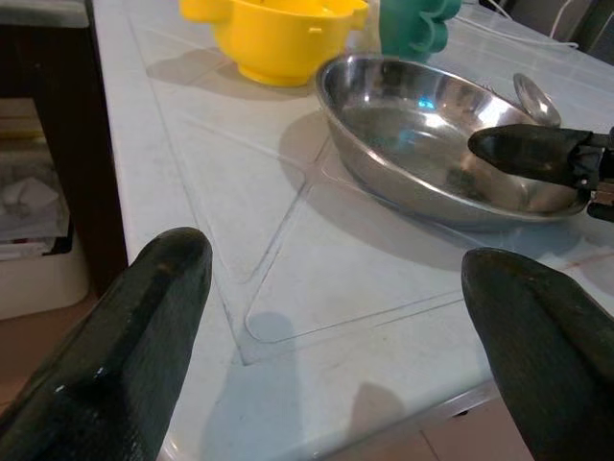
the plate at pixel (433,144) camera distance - 27.3cm
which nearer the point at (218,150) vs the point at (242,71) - the point at (218,150)
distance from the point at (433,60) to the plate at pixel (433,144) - 21.8cm
